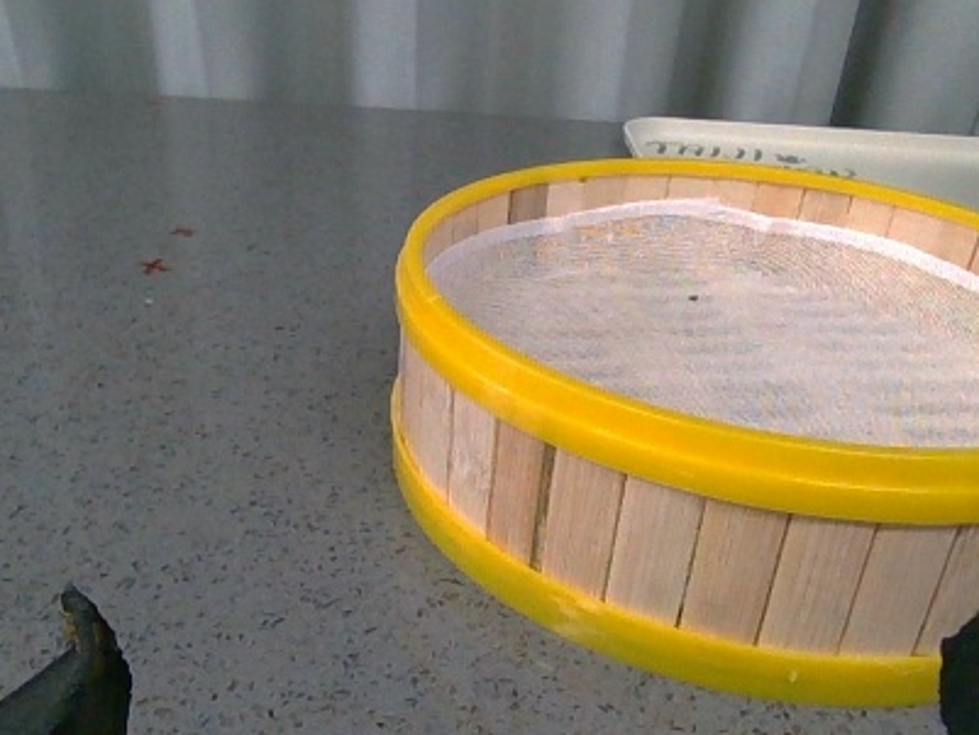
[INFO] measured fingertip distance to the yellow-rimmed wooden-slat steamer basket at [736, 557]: 0.117 m
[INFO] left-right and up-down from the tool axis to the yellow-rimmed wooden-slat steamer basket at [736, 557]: 0.054 m right; 0.051 m down
